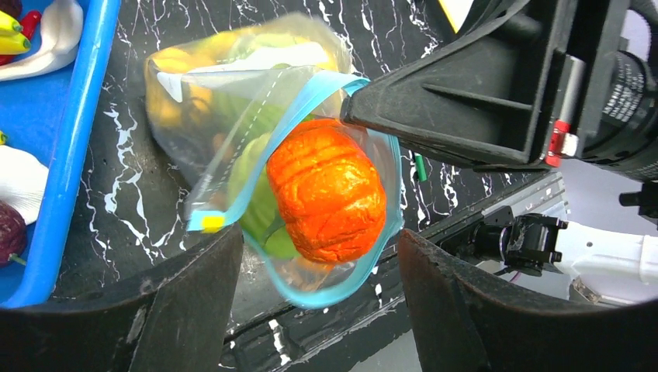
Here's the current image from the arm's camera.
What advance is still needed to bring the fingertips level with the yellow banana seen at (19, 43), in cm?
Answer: 18.6 cm
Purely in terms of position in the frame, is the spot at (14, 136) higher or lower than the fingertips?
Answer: higher
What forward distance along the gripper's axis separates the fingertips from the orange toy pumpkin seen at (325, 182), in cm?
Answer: 1.0 cm
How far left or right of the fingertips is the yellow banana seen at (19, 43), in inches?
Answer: 9.9 in to the left
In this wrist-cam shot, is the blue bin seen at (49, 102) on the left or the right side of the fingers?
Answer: left
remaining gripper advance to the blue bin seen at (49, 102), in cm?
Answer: 18.8 cm
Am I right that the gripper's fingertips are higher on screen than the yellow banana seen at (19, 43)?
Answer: no
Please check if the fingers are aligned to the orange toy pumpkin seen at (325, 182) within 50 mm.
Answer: yes
